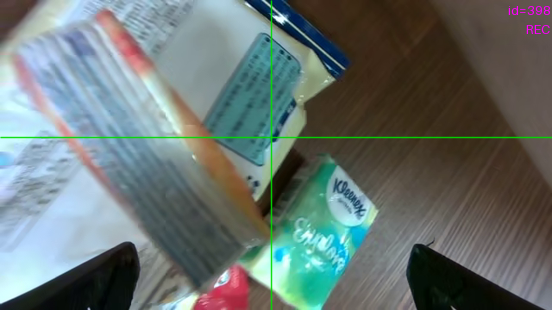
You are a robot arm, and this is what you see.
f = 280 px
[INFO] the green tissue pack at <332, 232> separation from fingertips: 6.6cm
